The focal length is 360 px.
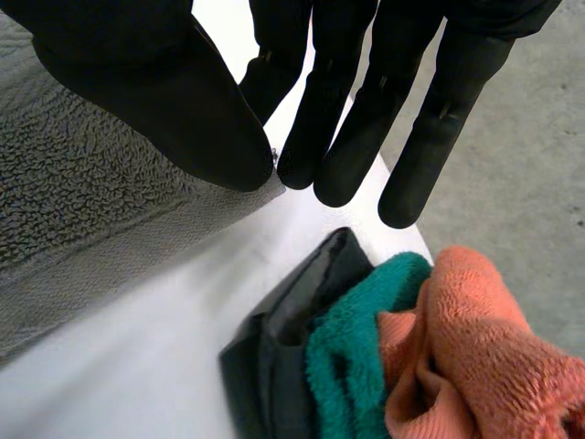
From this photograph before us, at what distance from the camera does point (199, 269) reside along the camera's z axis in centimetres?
20.8

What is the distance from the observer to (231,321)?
0.213m

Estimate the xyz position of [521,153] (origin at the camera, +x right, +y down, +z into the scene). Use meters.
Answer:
(0.325, -0.089, 0.500)

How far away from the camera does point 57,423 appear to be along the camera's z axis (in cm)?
13.2

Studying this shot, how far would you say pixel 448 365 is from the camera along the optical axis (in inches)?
5.87

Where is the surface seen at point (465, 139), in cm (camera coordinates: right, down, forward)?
(25.8, -11.2, 52.3)

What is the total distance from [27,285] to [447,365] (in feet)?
0.562

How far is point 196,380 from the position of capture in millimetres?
182

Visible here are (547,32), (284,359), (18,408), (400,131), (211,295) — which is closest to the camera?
(18,408)

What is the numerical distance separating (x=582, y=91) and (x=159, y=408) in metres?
0.567

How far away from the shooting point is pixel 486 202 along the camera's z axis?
544 mm

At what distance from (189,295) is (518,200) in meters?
0.515

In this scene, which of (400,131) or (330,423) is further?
(400,131)

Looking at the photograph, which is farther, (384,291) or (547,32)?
(547,32)

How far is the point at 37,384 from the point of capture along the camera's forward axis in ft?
0.431

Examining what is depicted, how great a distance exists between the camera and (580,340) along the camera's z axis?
564 millimetres

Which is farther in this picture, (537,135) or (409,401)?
(537,135)

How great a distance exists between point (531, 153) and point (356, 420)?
493 mm

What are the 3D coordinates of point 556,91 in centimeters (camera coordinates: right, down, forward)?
(34.2, -16.0, 45.7)

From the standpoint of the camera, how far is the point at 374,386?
0.152m

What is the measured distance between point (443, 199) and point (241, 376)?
0.480m

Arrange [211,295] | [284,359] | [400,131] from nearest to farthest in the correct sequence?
[284,359]
[211,295]
[400,131]

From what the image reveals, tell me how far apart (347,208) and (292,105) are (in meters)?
0.125
